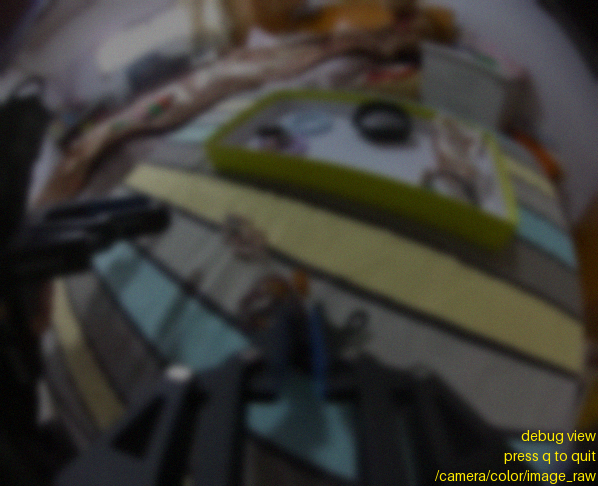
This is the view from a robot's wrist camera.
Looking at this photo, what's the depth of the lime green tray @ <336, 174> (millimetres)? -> 152 mm.
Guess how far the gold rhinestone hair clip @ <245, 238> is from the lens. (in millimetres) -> 161 mm.
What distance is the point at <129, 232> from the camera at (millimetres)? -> 113 mm.
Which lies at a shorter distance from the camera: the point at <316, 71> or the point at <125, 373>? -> The point at <125, 373>.
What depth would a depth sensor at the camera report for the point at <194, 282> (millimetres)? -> 150 mm.
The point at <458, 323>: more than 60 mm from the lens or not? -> Yes.
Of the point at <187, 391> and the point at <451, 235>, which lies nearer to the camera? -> The point at <187, 391>.
